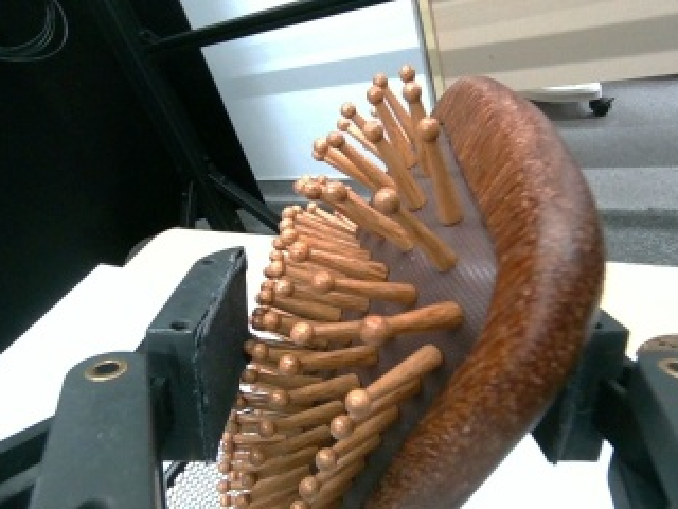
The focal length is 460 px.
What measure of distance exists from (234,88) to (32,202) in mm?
719

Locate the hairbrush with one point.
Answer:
(511,295)

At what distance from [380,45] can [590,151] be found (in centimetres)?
76.9

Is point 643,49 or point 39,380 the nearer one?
point 39,380

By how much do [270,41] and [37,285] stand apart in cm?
96.7

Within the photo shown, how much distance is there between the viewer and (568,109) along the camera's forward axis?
170.5 centimetres

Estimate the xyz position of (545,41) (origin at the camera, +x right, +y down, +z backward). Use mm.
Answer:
(498, -514, -1121)

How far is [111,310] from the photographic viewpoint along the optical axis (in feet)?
1.475

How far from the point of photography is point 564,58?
44.65 inches

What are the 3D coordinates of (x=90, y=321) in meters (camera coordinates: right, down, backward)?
(-0.248, 0.066, -0.447)

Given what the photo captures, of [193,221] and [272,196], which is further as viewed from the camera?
[272,196]

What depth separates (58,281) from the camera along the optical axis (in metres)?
1.285

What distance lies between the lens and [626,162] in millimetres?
1401

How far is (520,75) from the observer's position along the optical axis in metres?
1.203

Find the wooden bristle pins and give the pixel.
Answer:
(344,308)

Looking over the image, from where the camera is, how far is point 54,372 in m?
0.401

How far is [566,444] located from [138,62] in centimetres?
142.2

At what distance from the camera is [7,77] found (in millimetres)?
1122

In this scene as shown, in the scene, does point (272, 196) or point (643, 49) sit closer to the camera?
point (643, 49)
